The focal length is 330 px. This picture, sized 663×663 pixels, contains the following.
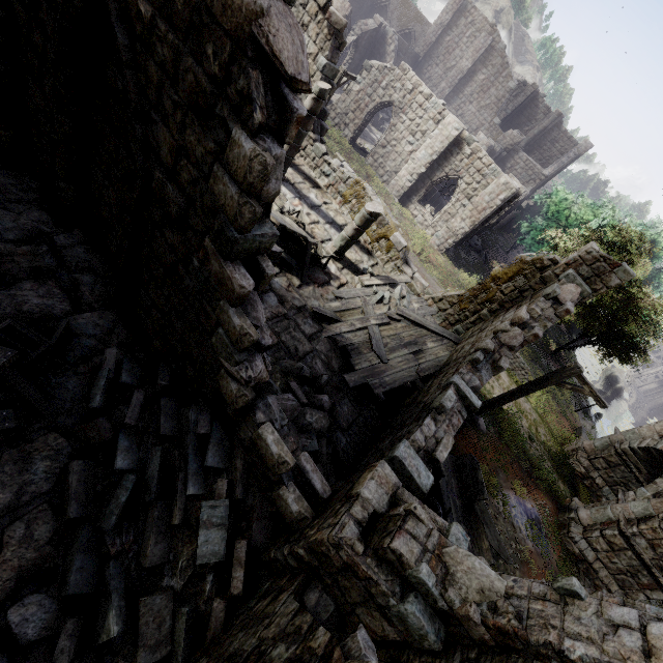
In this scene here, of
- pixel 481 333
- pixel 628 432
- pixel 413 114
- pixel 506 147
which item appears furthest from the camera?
pixel 506 147

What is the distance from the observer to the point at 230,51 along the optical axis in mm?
2900

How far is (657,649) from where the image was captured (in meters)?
2.55

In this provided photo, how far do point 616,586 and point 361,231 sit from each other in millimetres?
16283

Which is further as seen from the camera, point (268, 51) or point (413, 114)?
point (413, 114)

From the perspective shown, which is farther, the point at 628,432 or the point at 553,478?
the point at 628,432

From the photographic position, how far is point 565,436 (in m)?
18.8

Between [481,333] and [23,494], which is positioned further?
[481,333]

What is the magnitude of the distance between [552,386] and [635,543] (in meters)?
12.0

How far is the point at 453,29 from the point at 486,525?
46.0 metres

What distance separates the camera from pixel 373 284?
11.2 meters

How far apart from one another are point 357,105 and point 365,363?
22.3 m

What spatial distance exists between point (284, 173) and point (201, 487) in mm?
10695

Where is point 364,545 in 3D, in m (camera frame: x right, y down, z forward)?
(0.36, 2.39, 3.71)

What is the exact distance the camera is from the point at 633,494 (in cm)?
1303

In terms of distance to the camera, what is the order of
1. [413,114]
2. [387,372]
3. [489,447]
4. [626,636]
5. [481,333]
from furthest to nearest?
[413,114], [489,447], [481,333], [387,372], [626,636]

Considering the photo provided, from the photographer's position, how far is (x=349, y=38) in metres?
28.6

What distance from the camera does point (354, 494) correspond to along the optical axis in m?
4.34

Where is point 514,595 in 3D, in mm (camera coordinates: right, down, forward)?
(1785, 2574, 3236)

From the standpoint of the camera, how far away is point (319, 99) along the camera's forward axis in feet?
32.8

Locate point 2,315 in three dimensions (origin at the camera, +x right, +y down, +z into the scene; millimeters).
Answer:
(-4930, -241, 4969)

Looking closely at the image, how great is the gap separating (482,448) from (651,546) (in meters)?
6.14

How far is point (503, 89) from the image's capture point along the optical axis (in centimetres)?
3431
